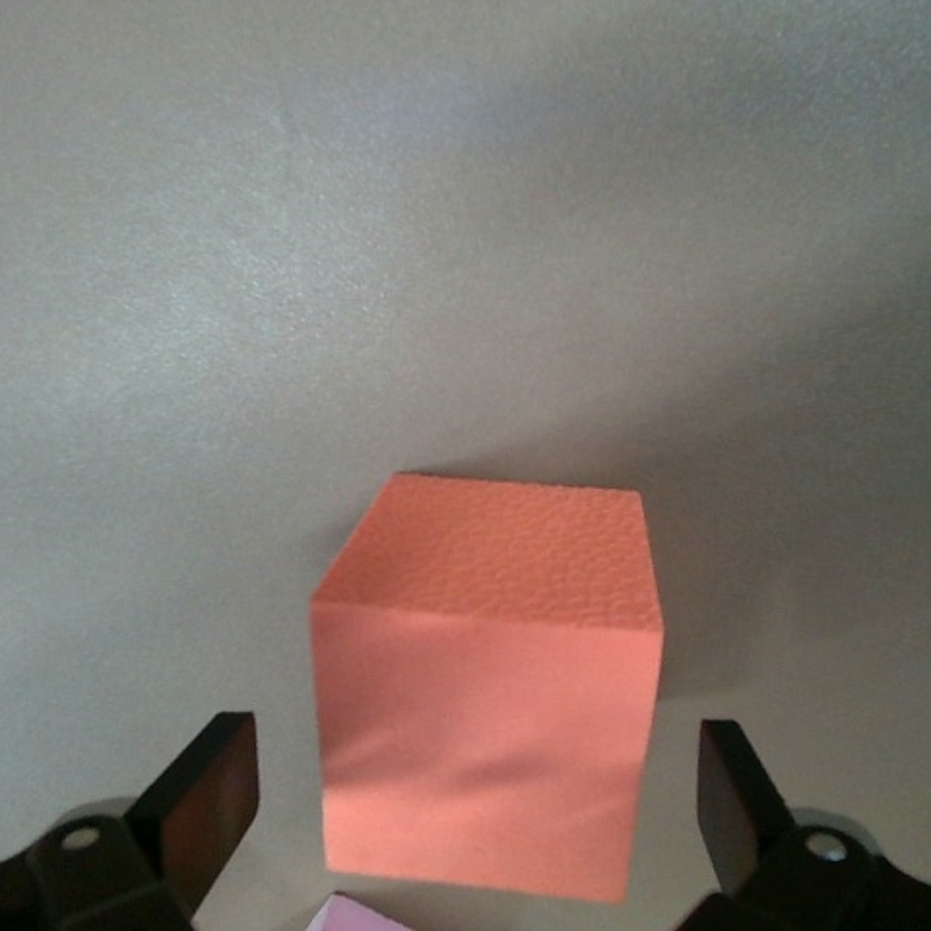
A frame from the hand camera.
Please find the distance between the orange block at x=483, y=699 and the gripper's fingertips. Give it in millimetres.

42

